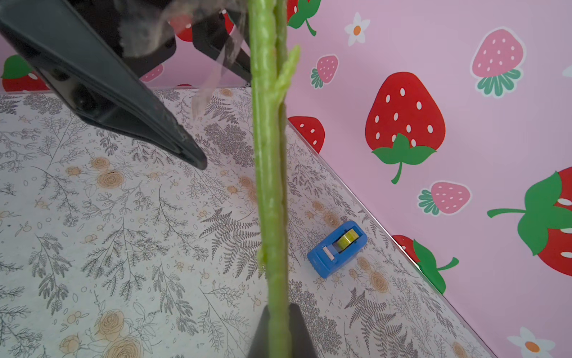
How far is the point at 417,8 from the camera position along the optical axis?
18.71 inches

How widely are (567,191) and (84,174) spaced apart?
0.779m

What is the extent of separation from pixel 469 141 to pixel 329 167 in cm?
32.6

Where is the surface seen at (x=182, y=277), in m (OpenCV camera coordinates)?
(-0.155, 0.137, 0.357)

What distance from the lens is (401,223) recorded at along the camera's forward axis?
23.12 inches

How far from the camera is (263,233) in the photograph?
64mm

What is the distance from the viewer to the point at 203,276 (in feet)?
1.210

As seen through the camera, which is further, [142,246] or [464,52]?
[464,52]

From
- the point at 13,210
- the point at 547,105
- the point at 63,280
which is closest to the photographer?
the point at 63,280

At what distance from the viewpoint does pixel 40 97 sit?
1.542 feet

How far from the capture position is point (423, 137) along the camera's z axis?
0.516 m

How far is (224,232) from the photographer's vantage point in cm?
43.0

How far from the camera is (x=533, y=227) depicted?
1.378 ft

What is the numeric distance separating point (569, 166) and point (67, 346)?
71.5 cm

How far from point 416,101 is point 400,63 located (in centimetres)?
8.2

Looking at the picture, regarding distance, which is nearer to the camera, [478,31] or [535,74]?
[535,74]

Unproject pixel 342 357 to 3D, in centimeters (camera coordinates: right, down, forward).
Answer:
(8.6, 25.4, 36.8)
